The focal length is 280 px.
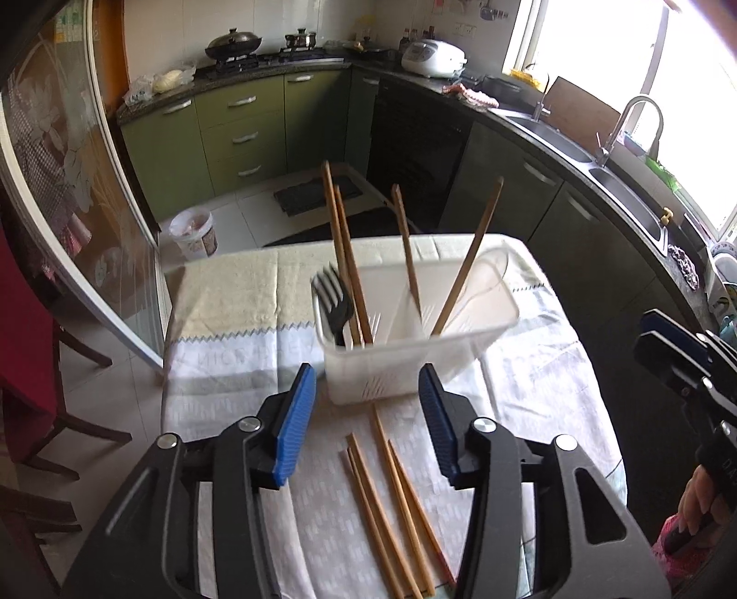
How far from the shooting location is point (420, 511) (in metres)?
0.23

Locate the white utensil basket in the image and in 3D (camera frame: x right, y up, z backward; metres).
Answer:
(416, 341), at (0.030, -0.024, -0.168)

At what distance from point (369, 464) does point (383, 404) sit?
6.9 centimetres

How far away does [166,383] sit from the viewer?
0.891 ft

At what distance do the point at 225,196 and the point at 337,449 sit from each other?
65.70 inches

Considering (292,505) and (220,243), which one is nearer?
(292,505)

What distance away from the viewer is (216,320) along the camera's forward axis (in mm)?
332

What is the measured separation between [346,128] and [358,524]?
1.86m

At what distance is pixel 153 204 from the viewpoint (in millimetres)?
1203

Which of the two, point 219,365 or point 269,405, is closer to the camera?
point 269,405

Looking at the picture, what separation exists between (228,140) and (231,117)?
13.4 centimetres

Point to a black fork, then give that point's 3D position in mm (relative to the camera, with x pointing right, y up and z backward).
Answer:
(336, 302), at (-21, 0, -193)

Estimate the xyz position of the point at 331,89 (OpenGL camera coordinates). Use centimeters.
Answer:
(-19.6, 119.4, -125.6)

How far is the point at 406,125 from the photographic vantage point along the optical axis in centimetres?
111.3

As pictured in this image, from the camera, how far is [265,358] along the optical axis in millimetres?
312

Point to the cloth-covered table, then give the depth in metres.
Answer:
(230,313), 0.340 metres

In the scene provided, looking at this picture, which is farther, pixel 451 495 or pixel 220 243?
pixel 220 243

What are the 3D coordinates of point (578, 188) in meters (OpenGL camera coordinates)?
(0.626, 0.334, -0.612)

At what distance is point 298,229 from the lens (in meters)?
1.46

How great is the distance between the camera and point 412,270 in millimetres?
202
